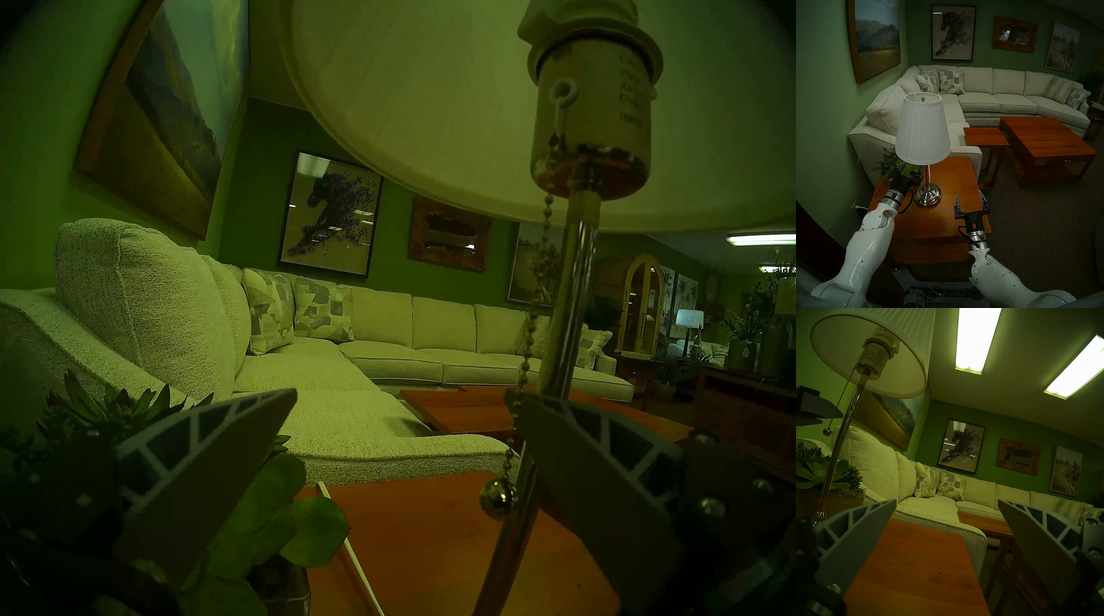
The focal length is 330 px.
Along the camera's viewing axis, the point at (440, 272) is 296 centimetres out.
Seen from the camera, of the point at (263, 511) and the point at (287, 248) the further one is the point at (287, 248).
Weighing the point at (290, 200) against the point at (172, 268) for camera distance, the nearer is the point at (172, 268).
